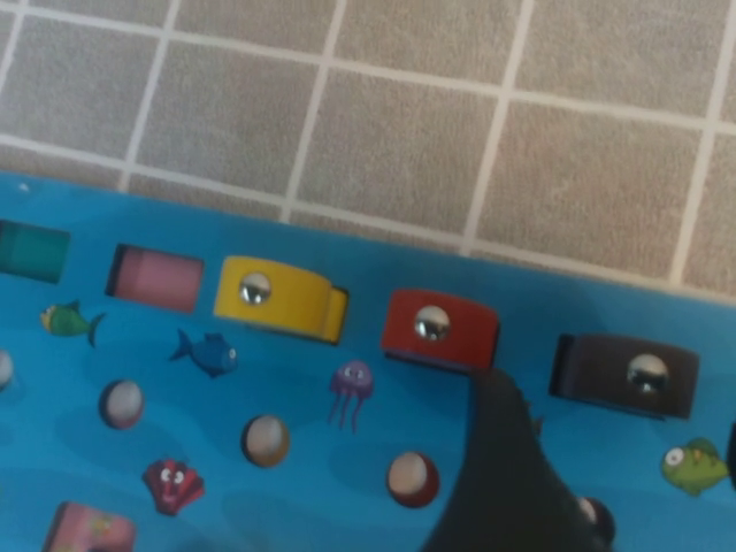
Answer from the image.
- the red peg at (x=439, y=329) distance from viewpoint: 136 mm.
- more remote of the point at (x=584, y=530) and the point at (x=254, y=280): The point at (x=254, y=280).
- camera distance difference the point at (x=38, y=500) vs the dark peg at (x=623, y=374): 41 mm.
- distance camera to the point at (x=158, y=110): 193 mm.
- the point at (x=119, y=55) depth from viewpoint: 199 mm.
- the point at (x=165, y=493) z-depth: 170 mm.
